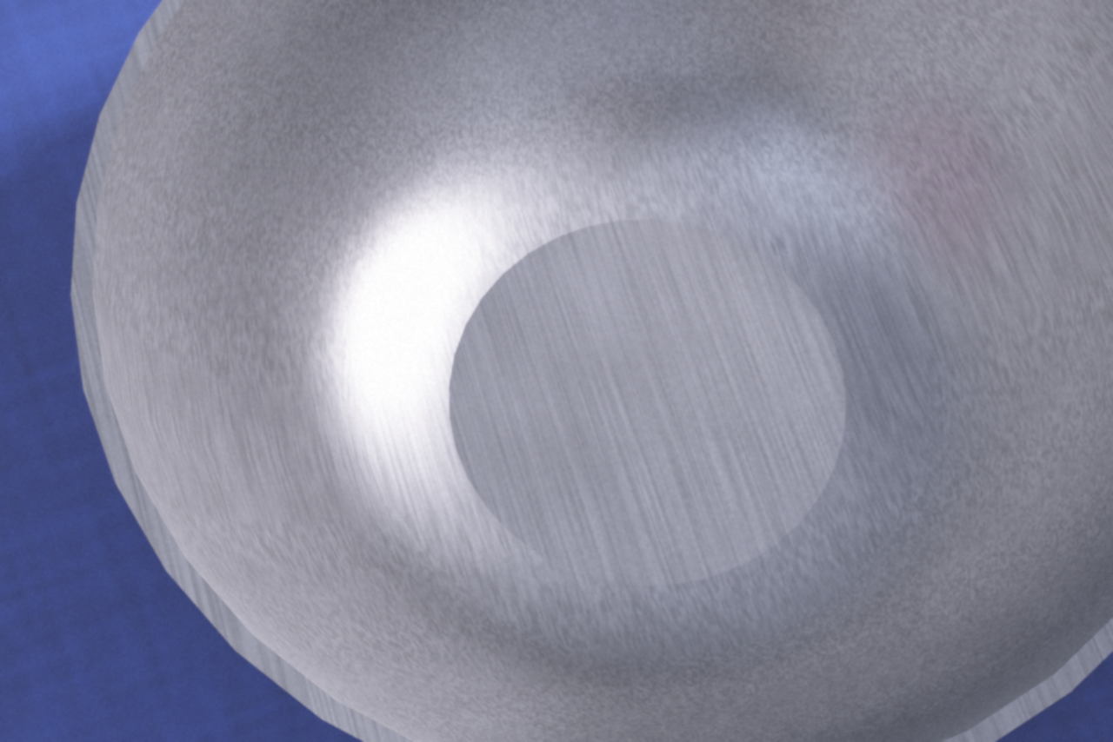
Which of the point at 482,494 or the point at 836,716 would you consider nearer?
the point at 836,716

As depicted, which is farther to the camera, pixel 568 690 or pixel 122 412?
pixel 568 690

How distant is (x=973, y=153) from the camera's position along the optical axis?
0.343m

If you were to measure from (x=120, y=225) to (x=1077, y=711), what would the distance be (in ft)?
0.558

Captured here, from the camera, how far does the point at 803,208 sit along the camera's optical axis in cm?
35.9

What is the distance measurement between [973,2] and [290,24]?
112mm

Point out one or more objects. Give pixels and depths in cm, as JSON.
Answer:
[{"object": "bowl", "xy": [618, 357], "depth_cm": 35.0}]

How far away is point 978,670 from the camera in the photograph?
295 millimetres

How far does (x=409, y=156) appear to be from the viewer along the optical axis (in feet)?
1.157

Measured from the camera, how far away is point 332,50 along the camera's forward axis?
339 mm

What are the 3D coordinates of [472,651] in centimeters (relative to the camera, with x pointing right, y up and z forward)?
(-1.3, -4.4, 31.9)

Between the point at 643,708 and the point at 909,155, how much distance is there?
0.107m

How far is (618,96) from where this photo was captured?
36.1 centimetres

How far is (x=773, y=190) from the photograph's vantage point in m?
0.360

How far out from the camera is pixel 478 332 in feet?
1.154

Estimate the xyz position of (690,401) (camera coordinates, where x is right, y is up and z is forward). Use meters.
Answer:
(0.023, -0.005, 0.347)

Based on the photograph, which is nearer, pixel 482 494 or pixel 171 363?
pixel 171 363

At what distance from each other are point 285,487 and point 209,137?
57 millimetres
